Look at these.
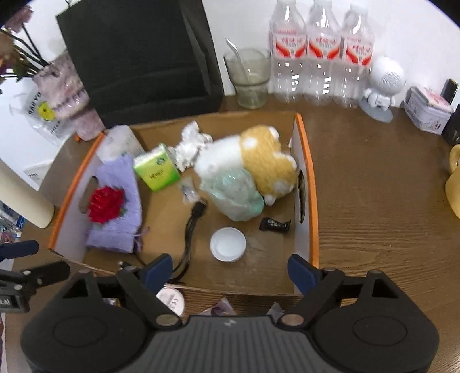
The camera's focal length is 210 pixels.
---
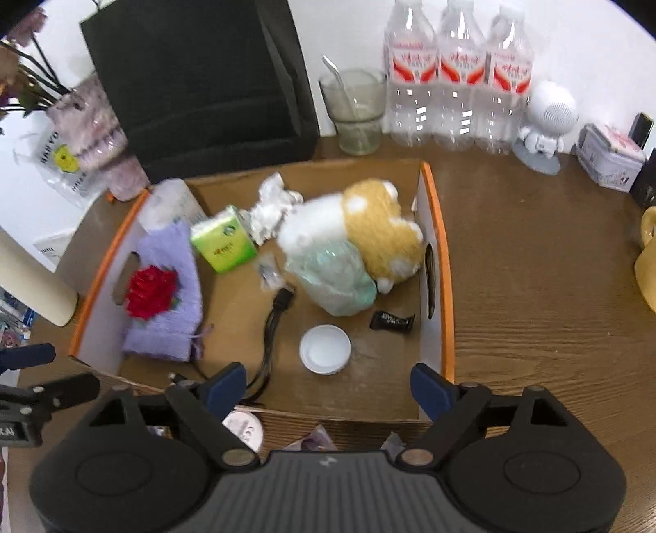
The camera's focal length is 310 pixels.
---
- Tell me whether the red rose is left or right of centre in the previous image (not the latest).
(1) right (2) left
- (2) left
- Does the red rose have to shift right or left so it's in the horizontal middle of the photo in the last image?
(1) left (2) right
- (2) right
